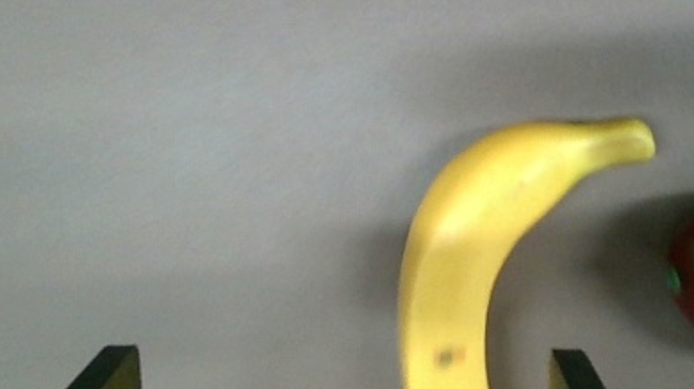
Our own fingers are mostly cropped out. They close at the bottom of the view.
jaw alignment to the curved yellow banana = Right by 1.9 inches, then up by 1.1 inches
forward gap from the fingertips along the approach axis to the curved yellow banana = 3.5 inches
